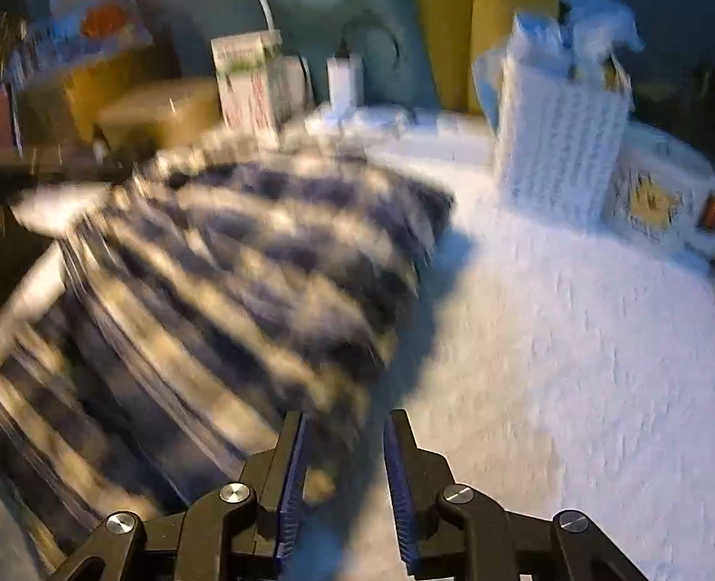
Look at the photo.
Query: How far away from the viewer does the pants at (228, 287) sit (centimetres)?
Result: 18.0 cm.
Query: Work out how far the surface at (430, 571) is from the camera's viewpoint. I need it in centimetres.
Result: 6.1 cm.
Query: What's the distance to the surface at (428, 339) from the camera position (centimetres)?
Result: 20.4 cm.
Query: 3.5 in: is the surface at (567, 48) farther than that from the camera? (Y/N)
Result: Y.
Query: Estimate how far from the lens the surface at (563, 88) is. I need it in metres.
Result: 0.205 m.
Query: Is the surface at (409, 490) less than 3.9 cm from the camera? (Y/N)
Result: N.
